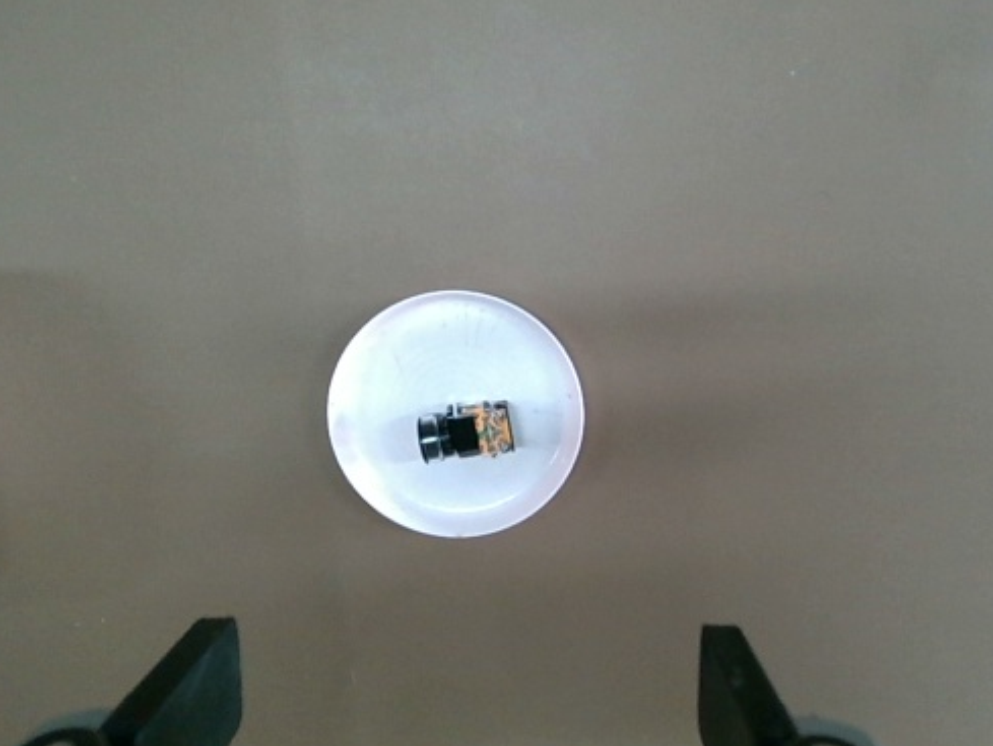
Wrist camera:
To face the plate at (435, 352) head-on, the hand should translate 0.054 m left and 0.015 m up.
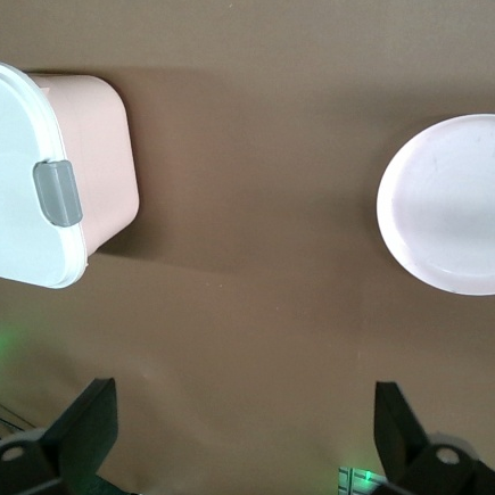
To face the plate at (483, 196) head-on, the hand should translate 0.211 m right and 0.063 m up.
